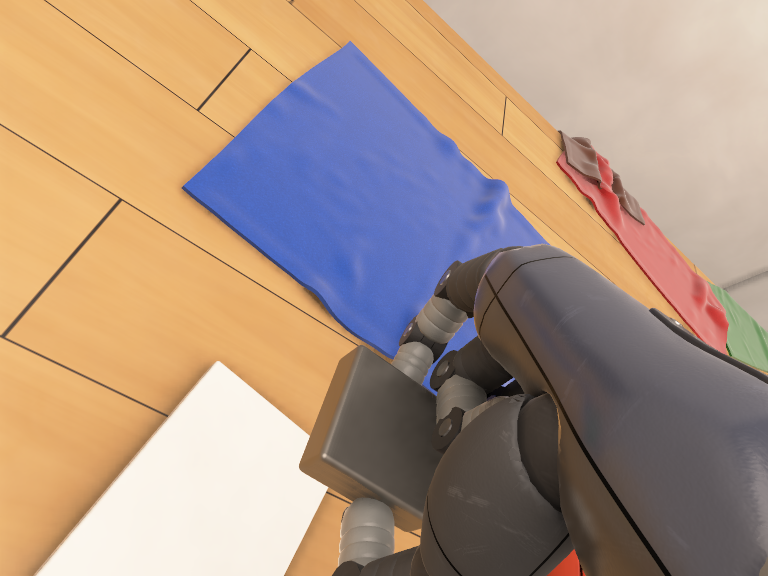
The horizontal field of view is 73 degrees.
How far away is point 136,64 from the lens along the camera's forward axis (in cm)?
45.0

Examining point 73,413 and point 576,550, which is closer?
point 576,550

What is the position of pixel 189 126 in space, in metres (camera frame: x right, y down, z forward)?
(-0.172, -0.143, 0.456)

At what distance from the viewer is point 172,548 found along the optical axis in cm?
29.6

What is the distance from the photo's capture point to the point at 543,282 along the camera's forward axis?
0.116 metres

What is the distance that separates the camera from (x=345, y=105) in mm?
610

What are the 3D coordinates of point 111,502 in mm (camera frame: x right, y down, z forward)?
(-152, 120, 287)

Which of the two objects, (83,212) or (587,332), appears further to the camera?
(83,212)

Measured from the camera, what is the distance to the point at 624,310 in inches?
4.01

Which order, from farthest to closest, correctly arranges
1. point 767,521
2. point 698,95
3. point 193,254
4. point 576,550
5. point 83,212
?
point 698,95 → point 193,254 → point 83,212 → point 576,550 → point 767,521

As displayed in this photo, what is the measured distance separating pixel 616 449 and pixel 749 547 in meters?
0.019

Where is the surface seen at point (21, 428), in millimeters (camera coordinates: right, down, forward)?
(-203, 79, 289)

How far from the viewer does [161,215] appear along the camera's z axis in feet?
1.315

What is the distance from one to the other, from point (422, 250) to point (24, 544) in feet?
1.394

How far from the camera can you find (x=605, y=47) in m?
1.570

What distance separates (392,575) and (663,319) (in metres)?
0.086

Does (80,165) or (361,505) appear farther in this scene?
(80,165)

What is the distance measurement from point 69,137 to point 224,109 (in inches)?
5.84

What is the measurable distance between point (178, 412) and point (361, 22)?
61.3 centimetres

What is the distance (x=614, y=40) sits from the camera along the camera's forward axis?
5.086ft

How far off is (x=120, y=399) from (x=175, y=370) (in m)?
0.040

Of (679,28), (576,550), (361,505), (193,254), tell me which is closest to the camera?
(576,550)

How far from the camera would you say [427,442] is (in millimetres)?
174
